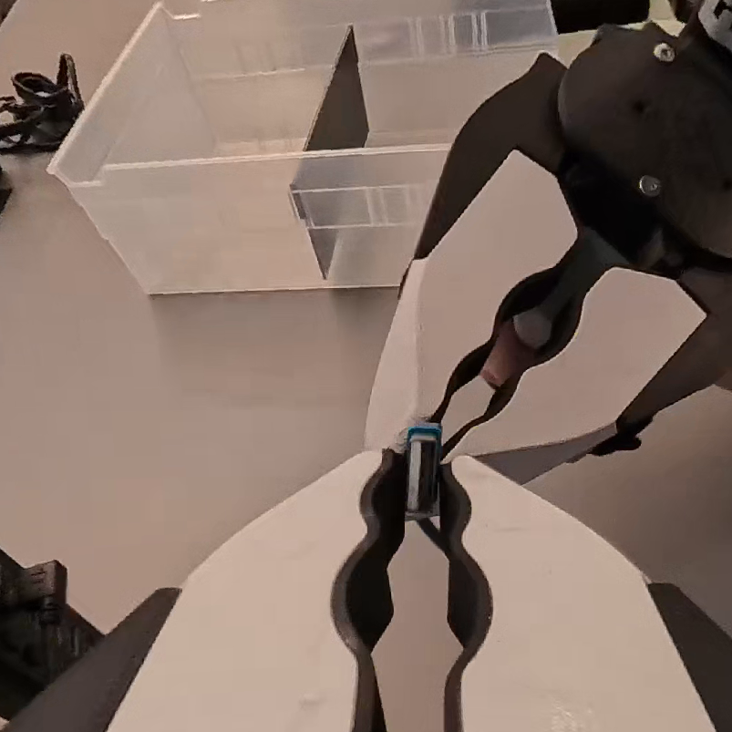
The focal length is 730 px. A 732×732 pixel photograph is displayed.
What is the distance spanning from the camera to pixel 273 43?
616mm

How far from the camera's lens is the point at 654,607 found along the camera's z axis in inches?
3.31

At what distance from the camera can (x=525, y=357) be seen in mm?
234

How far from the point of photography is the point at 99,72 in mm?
870

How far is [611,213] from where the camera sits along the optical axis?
7.98 inches

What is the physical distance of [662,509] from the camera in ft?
1.141

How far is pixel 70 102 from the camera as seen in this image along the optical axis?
72.5 cm

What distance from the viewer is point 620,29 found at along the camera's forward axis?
8.42 inches
